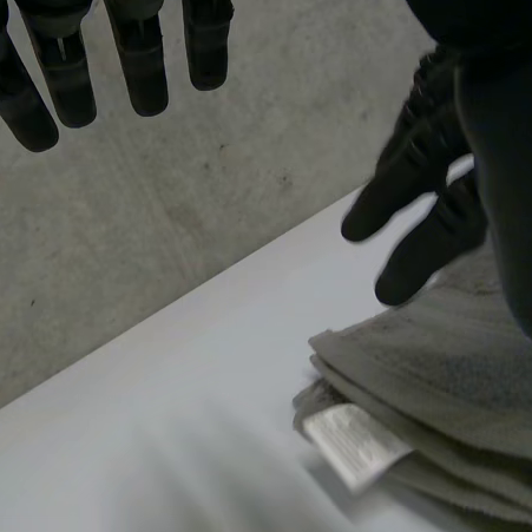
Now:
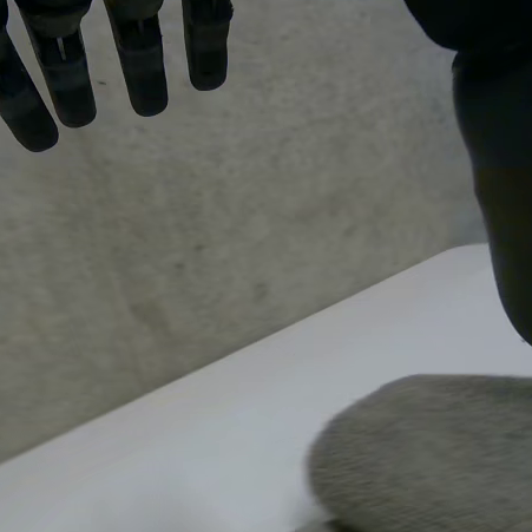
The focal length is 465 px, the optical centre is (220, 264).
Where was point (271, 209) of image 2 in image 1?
[287, 101]
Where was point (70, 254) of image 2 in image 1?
[102, 166]
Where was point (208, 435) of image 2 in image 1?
[261, 305]
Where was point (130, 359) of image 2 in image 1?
[173, 259]
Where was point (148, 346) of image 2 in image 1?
[187, 245]
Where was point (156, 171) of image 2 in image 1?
[171, 75]
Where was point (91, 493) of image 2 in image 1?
[166, 364]
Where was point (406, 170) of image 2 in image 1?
[417, 45]
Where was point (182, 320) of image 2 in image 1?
[215, 218]
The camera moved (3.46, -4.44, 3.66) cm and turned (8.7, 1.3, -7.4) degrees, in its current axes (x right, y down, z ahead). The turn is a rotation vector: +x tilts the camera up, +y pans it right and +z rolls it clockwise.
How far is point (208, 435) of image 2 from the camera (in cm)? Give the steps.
Same point in image 1: (261, 305)
Lens distortion: small
Corrected for the turn = (261, 305) rotated by (-8.7, -1.3, 7.4) degrees = (241, 382)
Shift in y = 382 - 435 = -53 px
Pixels from centre = 382 - 264 = 118 px
Depth = (focal length * move down - pixels from centre * move ahead) / shift = (465 * (-4.44) - 118 * 3.66) / (-53) = (-2064.6 - 431.88) / (-53) = -2496.48 / (-53) = 47.1 cm
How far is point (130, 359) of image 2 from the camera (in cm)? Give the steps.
Same point in image 1: (173, 259)
Lens distortion: small
Corrected for the turn = (173, 259) rotated by (-8.7, -1.3, 7.4) degrees = (158, 323)
Shift in y = 323 - 359 = -36 px
Pixels from centre = 323 - 264 = 59 px
Depth = (focal length * move down - pixels from centre * move ahead) / shift = (465 * (-4.44) - 59 * 3.66) / (-36) = (-2064.6 - 215.94) / (-36) = -2280.54 / (-36) = 63.3 cm
